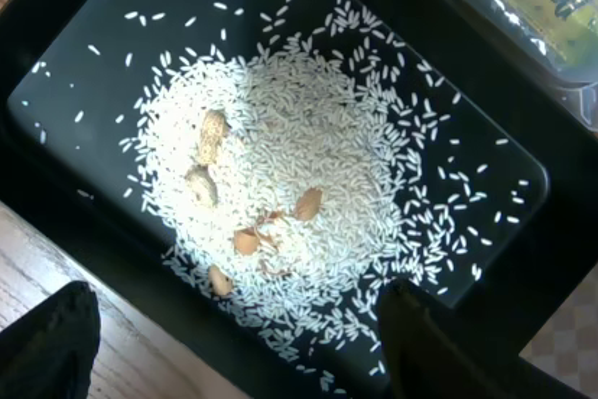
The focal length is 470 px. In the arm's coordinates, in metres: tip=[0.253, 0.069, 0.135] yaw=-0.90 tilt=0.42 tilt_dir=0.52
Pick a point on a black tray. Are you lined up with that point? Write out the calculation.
Black tray: at (10, 140)
Spot straight below the gripper: (213, 195)
Offset right in the image ≈ -0.102 m
Offset up in the image ≈ 0.026 m
Image right, in the arm's axes = (cos(yaw), sin(yaw)) = (cos(-0.90), sin(-0.90)) = (0.622, -0.783)
Image up, in the arm's axes = (-sin(yaw), cos(yaw)) = (0.783, 0.622)
Move = offset right · image right + offset up · image up = -0.102 · (0.622, -0.783) + 0.026 · (0.783, 0.622) = (-0.043, 0.096) m
Goal = tip + move = (0.253, 0.069) + (-0.043, 0.096) = (0.210, 0.165) m
Length of the move = √((-0.043)² + 0.096²) = 0.105 m
Lined up (within 0.02 m)? 0.105 ≥ 0.02, so no
